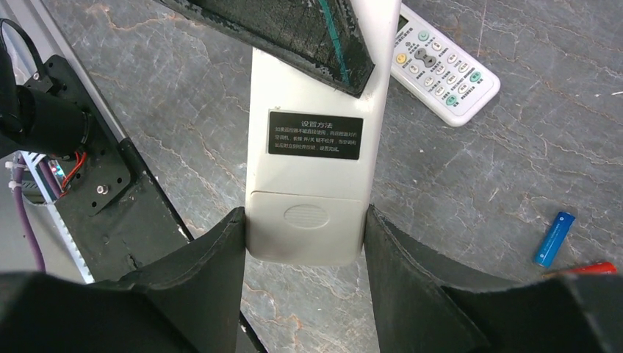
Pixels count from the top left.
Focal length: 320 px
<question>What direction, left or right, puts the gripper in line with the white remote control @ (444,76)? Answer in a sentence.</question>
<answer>From the hand's current position, the white remote control @ (444,76) is to the right.</answer>
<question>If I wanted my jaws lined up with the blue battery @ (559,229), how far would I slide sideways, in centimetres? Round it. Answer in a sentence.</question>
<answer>The side-to-side move that centers the gripper on the blue battery @ (559,229) is 19 centimetres right.</answer>
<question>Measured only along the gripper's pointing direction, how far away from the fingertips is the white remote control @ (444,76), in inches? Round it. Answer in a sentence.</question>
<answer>The white remote control @ (444,76) lies ahead of the gripper tips, along the gripper axis, by 5 inches.</answer>
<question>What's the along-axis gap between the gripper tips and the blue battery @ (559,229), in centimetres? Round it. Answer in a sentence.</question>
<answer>The approach-axis offset between the TCP and the blue battery @ (559,229) is 4 centimetres.</answer>
